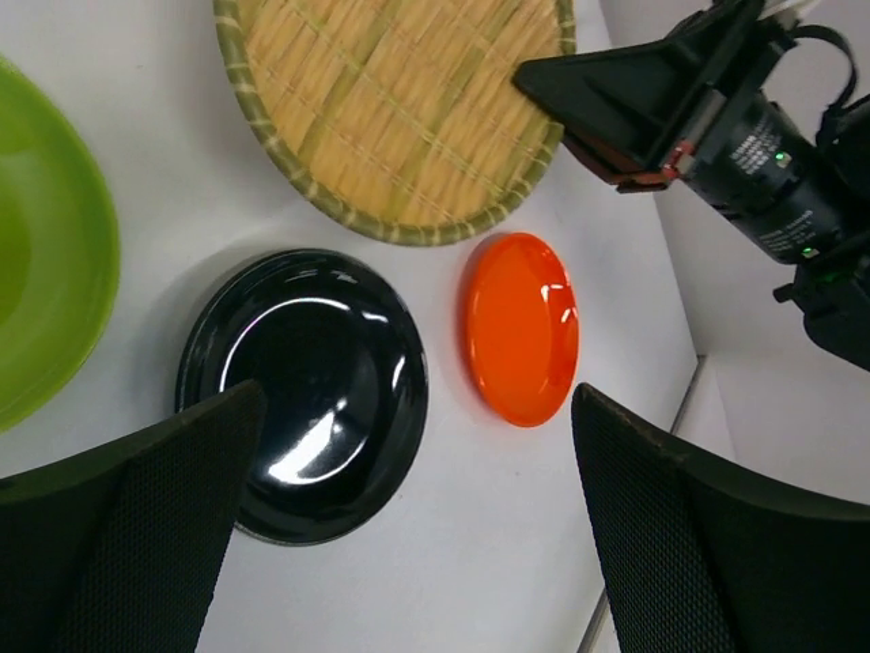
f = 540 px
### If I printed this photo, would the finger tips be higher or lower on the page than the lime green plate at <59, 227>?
In the photo, the finger tips appear lower than the lime green plate at <59, 227>.

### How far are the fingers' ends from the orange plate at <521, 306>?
29.2 cm away.

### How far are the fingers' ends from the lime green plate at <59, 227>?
15.5 cm away.

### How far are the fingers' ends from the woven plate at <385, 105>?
14.9 cm away.

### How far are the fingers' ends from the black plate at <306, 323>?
14.3 cm away.

